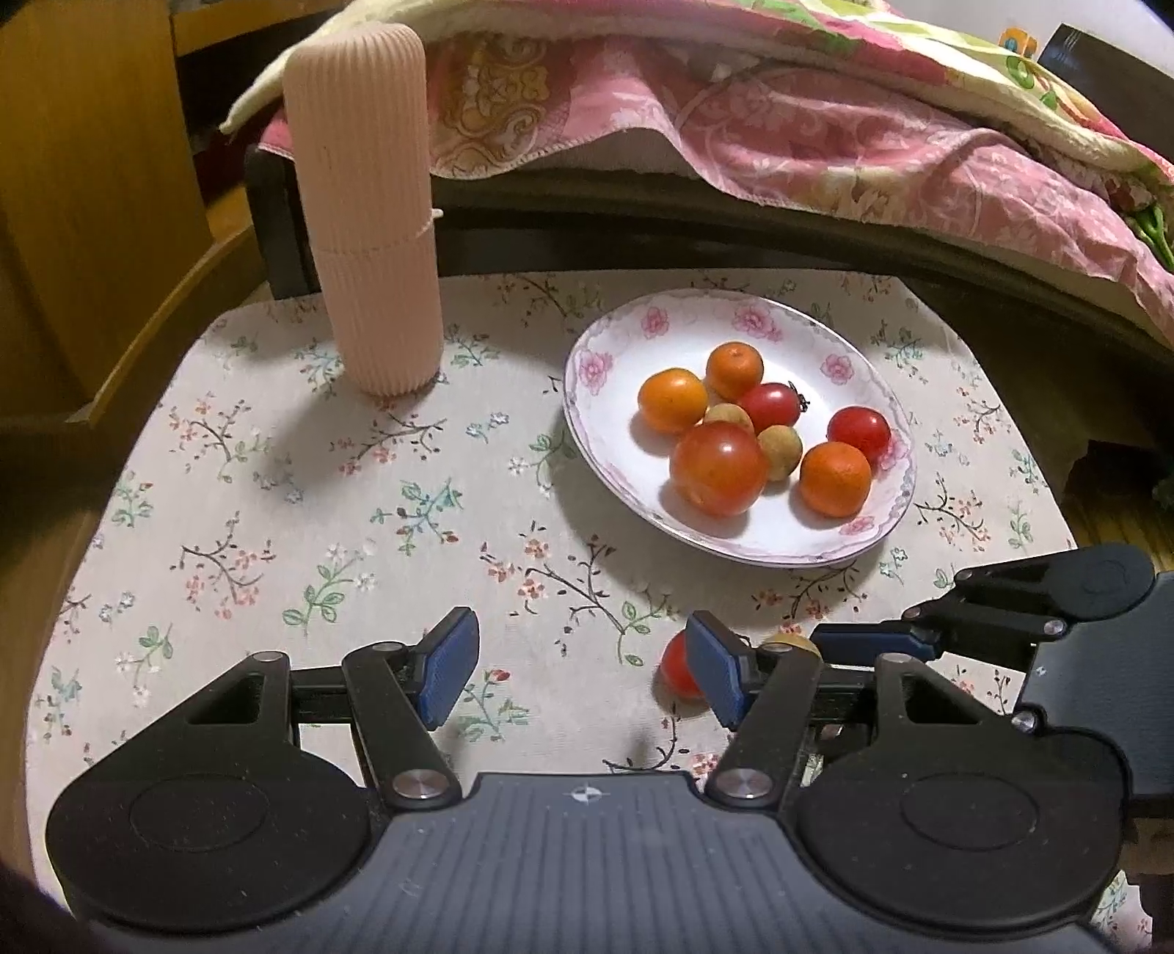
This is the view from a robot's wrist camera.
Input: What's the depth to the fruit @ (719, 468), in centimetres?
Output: The fruit @ (719, 468) sits about 22.3 centimetres away.
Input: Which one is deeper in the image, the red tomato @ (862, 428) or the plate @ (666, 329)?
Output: The plate is farther.
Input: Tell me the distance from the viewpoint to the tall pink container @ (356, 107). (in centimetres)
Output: Looks like 15.3 centimetres.
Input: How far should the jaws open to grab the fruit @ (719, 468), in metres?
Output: I'd put it at 0.042 metres.
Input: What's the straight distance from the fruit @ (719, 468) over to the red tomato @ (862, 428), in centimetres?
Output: Just about 8.8 centimetres.
